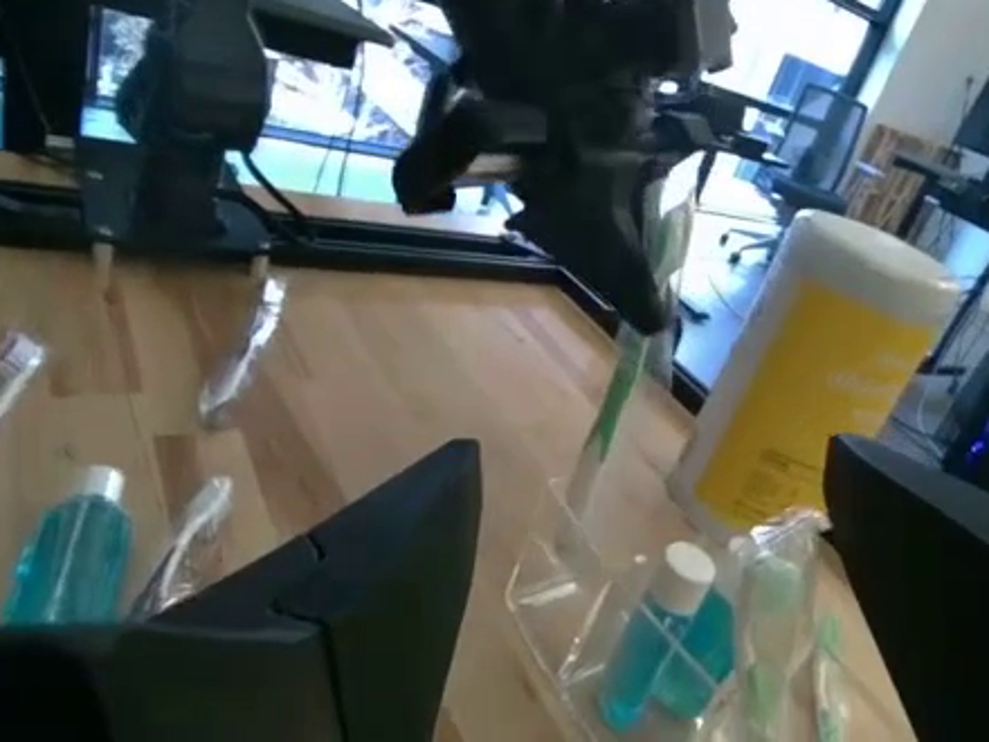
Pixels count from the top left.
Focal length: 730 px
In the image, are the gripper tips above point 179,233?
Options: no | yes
no
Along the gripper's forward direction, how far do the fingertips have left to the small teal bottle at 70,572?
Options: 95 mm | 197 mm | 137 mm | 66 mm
137 mm
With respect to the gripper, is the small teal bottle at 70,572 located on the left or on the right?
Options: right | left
left
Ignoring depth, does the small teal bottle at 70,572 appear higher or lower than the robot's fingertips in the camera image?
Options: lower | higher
lower
